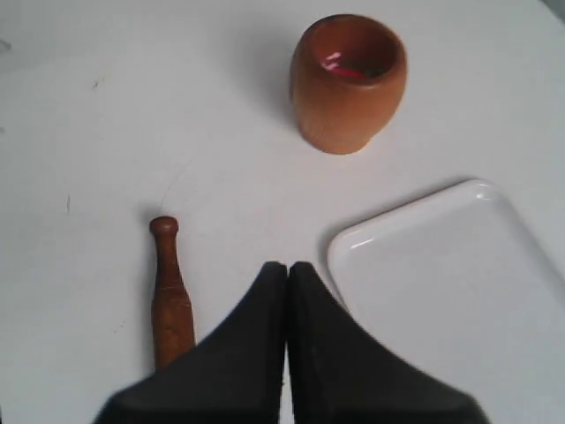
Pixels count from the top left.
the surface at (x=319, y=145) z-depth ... 436 mm
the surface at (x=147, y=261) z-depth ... 386 mm
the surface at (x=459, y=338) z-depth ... 371 mm
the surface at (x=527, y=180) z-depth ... 448 mm
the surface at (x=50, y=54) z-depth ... 485 mm
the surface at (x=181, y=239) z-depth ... 397 mm
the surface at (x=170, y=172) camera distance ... 428 mm
